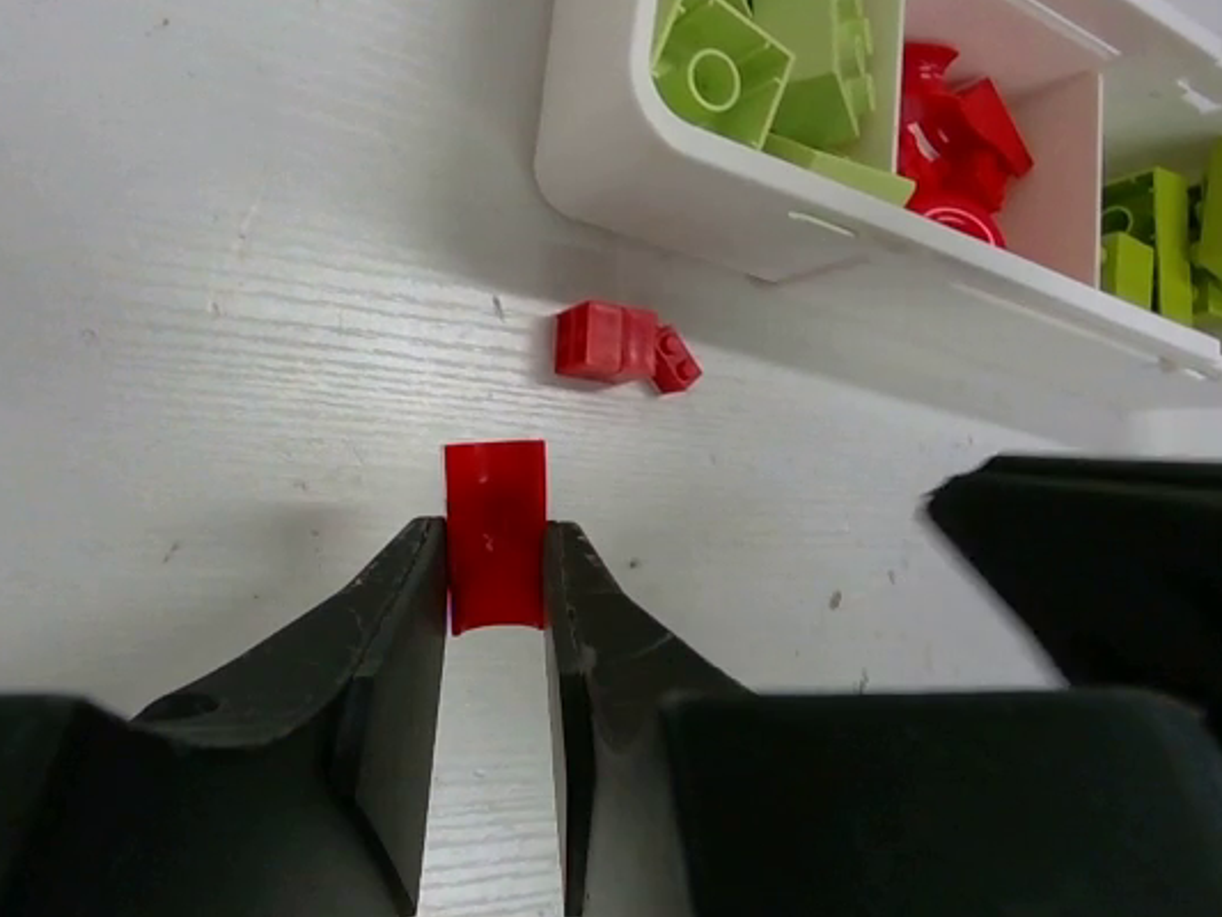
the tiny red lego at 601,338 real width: 0.024 m
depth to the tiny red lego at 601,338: 0.212 m
